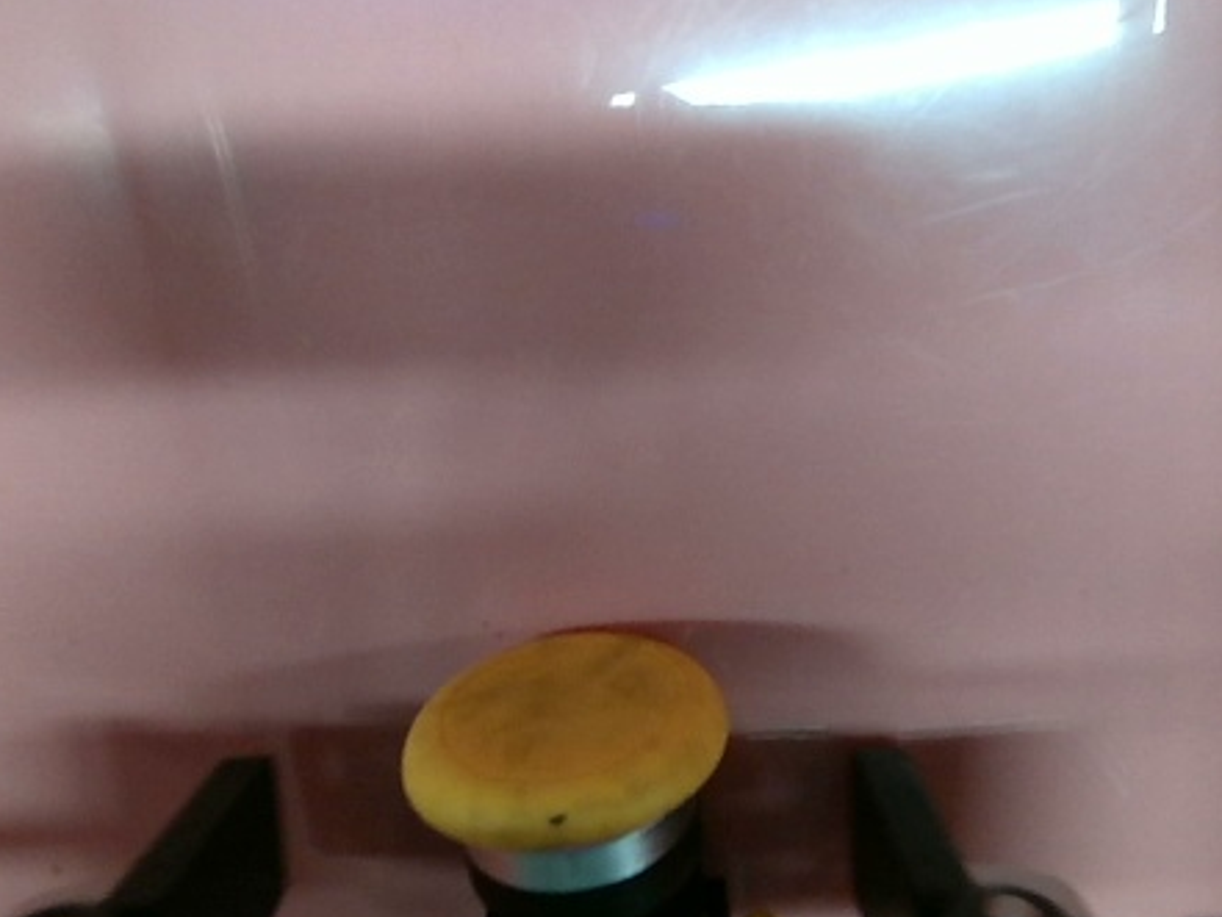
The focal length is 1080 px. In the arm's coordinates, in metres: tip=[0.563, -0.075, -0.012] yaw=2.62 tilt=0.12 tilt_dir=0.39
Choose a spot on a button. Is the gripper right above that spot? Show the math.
Button: pixel (572, 824)
Going straight down, the gripper lands at: (570, 815)
Offset right in the picture ≈ 0.007 m
Offset up in the picture ≈ 0.027 m
Picture right, in the arm's axes = (cos(yaw), sin(yaw)) = (cos(2.62), sin(2.62)) = (-0.867, 0.498)
Picture up, in the arm's axes = (-sin(yaw), cos(yaw)) = (-0.498, -0.867)
Move = offset right × picture right + offset up × picture up = 0.007 × (-0.867, 0.498) + 0.027 × (-0.498, -0.867) = (-0.020, -0.020) m
Goal = tip + move = (0.563, -0.075) + (-0.020, -0.020) = (0.543, -0.095) m
Length of the move = √((-0.020)² + (-0.020)²) = 0.028 m
Lined up (within 0.02 m)? 0.028 ≥ 0.02, so no
